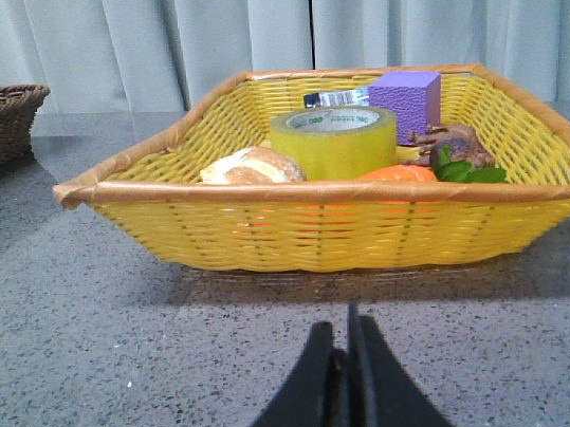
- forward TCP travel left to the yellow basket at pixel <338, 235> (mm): 155
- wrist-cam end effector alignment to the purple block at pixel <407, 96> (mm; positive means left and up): (-64, 3)
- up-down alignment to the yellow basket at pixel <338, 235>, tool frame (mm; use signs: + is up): -34
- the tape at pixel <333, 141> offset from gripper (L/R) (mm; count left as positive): 6
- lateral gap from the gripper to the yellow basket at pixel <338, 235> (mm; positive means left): 2
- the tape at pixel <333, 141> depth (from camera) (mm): 404
